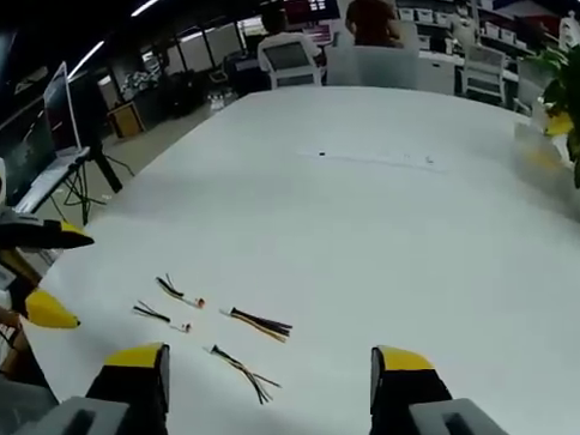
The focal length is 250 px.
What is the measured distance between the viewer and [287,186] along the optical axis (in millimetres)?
420

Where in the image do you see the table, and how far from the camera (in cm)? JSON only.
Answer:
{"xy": [411, 223], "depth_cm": 31.2}

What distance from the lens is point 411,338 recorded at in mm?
202

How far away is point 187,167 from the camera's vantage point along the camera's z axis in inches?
22.13

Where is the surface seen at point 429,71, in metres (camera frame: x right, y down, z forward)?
(1.554, -1.609, 2.103)

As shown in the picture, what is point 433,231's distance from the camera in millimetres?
294

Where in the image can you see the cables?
(177, 292)

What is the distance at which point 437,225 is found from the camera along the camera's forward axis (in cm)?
30.0

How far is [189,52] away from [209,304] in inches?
205.49

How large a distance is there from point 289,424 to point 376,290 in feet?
0.525

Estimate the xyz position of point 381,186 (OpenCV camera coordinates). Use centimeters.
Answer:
(14.6, -5.1, 38.1)

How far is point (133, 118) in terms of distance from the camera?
3.417 metres

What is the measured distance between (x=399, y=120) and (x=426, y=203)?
34.0 centimetres

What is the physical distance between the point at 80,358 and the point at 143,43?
553.0cm

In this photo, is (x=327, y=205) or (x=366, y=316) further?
(x=327, y=205)

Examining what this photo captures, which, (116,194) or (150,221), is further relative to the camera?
(116,194)

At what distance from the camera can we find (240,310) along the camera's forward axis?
25.6cm

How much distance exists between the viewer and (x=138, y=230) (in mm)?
407

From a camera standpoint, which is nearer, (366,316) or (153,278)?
(366,316)
